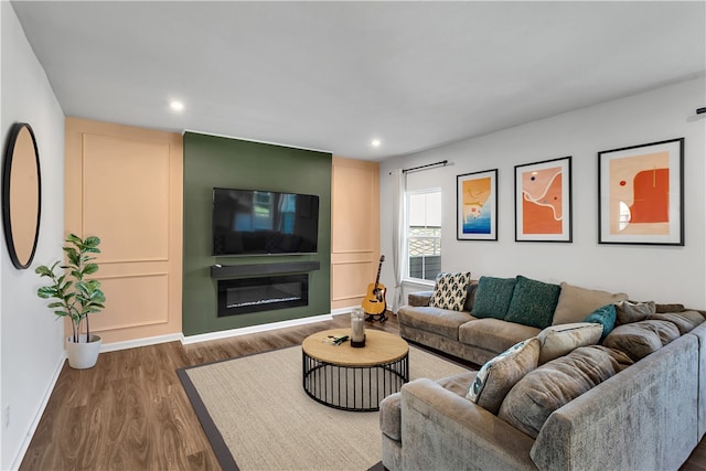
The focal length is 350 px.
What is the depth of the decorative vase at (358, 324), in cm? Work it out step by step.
Edges: (358, 307), (357, 347)
Physical size ≈ 33.4 cm
Size in pixels = sqrt((358 - 357)^2 + (347 - 307)^2) = 40 px
Distance = focal length * physical size / size in pixels = 350 * 33.4 / 40 = 292.2 cm
